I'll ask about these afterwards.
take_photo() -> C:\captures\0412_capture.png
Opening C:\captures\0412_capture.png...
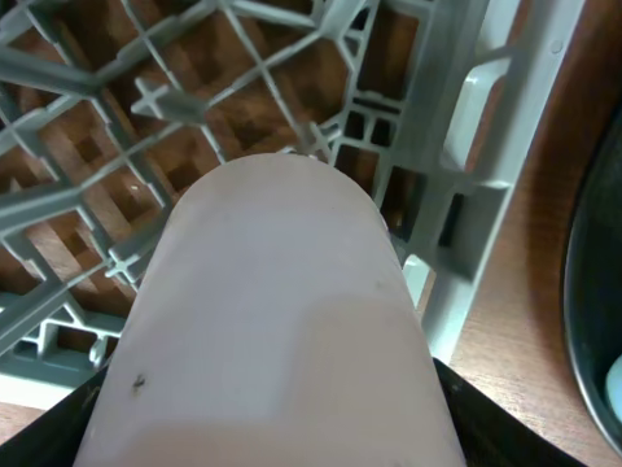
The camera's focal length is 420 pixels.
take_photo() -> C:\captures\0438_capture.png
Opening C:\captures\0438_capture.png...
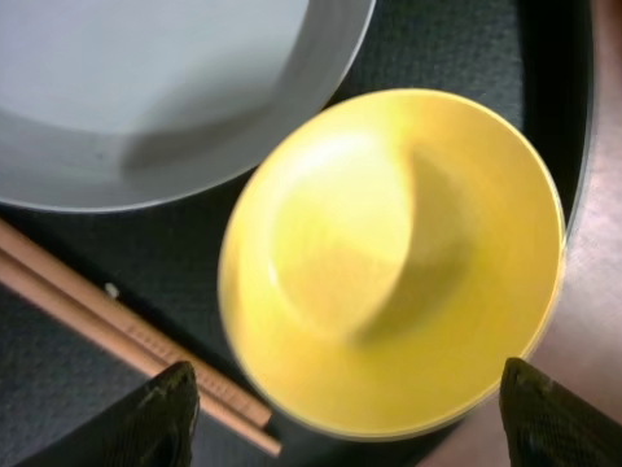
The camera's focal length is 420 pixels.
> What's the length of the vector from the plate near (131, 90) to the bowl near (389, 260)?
119 millimeters
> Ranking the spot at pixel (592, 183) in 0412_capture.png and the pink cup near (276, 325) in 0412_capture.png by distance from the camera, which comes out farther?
the spot at pixel (592, 183) in 0412_capture.png
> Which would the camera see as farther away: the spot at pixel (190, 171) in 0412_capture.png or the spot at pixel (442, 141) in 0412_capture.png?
the spot at pixel (190, 171) in 0412_capture.png
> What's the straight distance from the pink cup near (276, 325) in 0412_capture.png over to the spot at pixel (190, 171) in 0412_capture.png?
165 millimeters
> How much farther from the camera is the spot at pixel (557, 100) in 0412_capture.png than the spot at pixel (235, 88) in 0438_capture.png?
69 millimeters
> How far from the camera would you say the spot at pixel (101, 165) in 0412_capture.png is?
207 millimeters
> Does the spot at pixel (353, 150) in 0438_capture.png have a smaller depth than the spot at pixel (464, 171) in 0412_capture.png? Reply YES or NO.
NO
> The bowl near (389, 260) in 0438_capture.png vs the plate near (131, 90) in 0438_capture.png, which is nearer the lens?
the plate
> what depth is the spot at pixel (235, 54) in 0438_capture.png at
156 millimeters
